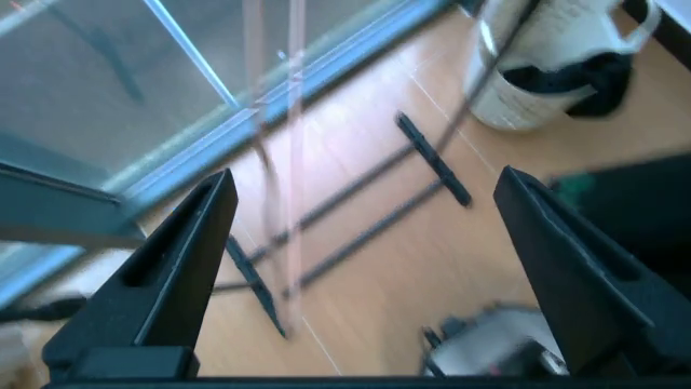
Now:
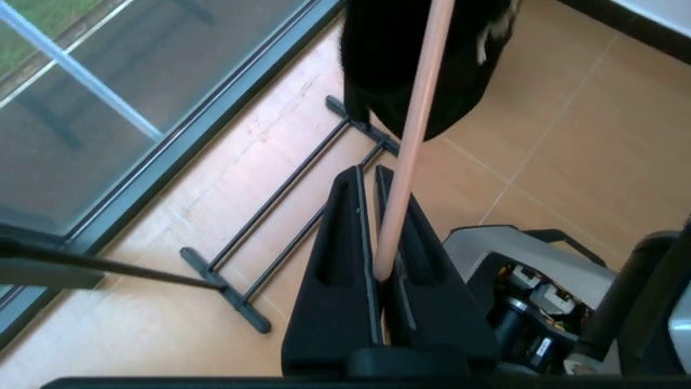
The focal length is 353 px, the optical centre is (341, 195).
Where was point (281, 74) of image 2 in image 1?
[356, 74]
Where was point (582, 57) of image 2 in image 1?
[685, 136]
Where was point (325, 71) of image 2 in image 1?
[401, 83]
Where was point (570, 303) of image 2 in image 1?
out of view
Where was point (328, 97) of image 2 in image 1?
[398, 113]
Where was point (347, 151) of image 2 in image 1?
[406, 178]
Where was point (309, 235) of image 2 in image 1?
[348, 253]
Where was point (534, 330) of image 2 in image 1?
out of view
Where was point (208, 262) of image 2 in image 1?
[246, 254]
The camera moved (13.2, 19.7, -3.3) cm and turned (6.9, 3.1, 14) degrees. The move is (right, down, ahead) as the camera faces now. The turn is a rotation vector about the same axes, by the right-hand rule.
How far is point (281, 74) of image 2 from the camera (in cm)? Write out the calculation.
Same point in image 1: (356, 74)
Lens distortion: small
With the camera's turn undone = (356, 74) rotated by (-6.9, -3.1, -14) degrees = (313, 122)
Disparity in y = 122 − 74 = 48 px
Pixels from centre = 122 − 195 = -73 px
Depth = (focal length × move down − pixels from centre × move ahead) / disparity = (353 × 19.7 − (-73) × (-3.3)) / 48 = (6954.1 − 240.9) / 48 = 6713.2 / 48 = 139.9 cm
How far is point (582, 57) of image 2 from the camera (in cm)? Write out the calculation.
Same point in image 1: (685, 136)
Lens distortion: small
With the camera's turn undone = (685, 136) rotated by (-6.9, -3.1, -14) degrees = (625, 107)
Disparity in y = 107 − 57 = 50 px
Pixels from centre = 107 − 195 = -88 px
Depth = (focal length × move down − pixels from centre × move ahead) / disparity = (353 × 19.7 − (-88) × (-3.3)) / 50 = (6954.1 − 290.4) / 50 = 6663.7 / 50 = 133.3 cm
